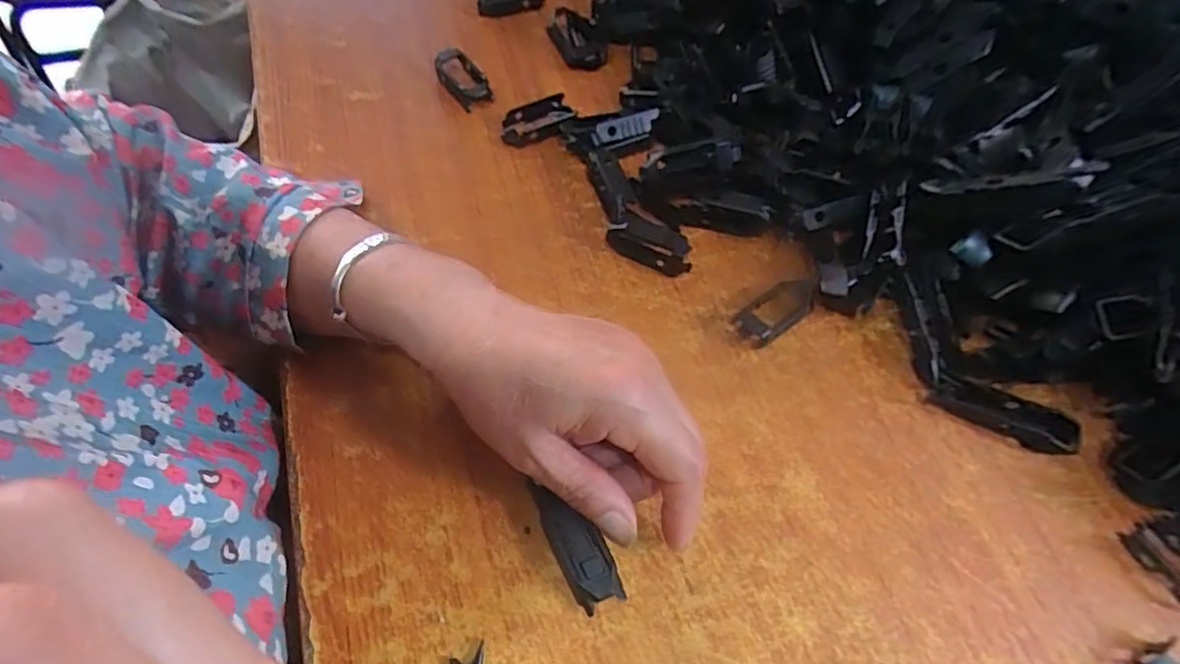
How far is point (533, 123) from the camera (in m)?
0.381
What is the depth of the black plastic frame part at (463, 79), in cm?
40.3
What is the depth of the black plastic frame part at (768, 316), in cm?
32.8
